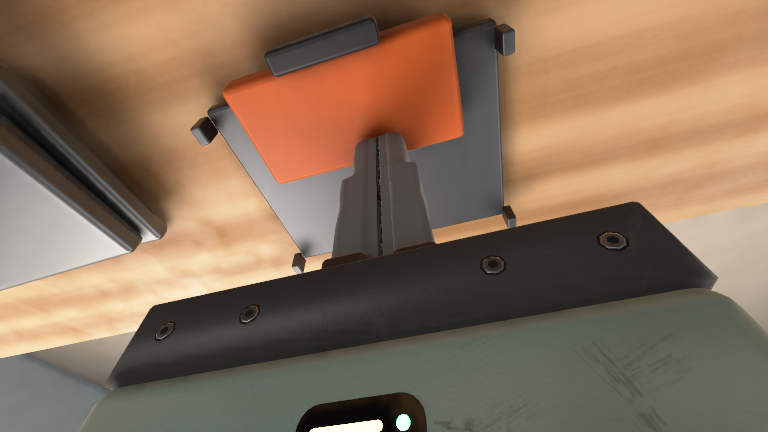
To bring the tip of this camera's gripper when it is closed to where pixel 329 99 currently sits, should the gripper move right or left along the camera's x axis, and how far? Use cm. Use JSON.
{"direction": "left", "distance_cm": 2.2}

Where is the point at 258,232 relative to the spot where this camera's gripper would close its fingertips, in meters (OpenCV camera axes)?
(-0.083, 0.040, 0.063)

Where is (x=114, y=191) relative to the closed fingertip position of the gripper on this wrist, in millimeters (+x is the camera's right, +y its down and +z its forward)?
(-139, 16, 15)

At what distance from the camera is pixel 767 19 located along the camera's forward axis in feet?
0.458

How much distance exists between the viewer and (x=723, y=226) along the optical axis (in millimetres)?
1306

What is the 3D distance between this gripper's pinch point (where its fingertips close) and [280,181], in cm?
5.3

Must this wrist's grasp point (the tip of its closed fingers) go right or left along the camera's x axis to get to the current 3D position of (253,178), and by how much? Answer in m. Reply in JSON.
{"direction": "left", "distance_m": 0.071}

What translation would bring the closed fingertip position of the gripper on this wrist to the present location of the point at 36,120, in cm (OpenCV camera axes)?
(-15.1, -1.3, -1.1)

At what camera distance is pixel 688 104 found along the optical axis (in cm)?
16.4

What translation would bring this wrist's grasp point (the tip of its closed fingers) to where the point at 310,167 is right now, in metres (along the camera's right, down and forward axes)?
(-0.035, 0.006, 0.003)

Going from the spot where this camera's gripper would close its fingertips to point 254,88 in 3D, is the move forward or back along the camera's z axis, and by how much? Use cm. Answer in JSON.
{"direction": "back", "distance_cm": 2.2}

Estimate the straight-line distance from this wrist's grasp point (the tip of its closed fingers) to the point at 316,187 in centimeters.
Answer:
5.0

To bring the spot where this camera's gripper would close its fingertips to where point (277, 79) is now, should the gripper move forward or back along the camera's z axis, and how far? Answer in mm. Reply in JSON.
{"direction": "back", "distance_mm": 24}

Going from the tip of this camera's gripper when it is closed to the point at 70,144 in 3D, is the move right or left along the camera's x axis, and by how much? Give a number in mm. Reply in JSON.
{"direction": "left", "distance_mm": 146}

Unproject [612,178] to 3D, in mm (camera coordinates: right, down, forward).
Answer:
(139, -23, 194)

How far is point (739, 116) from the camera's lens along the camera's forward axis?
6.68 inches

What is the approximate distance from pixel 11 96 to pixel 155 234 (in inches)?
3.27

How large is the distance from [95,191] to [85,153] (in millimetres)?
20

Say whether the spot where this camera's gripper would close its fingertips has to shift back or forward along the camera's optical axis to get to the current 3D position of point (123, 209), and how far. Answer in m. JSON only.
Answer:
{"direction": "forward", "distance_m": 0.021}
